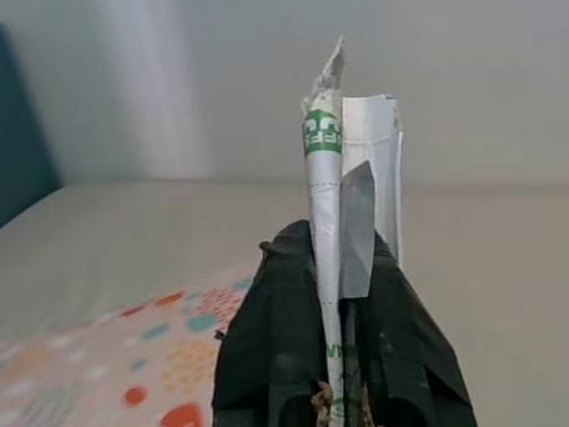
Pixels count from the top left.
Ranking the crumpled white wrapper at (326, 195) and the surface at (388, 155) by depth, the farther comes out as the surface at (388, 155).
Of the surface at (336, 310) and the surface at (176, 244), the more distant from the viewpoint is the surface at (176, 244).
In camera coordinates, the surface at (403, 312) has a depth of 0.07 meters.
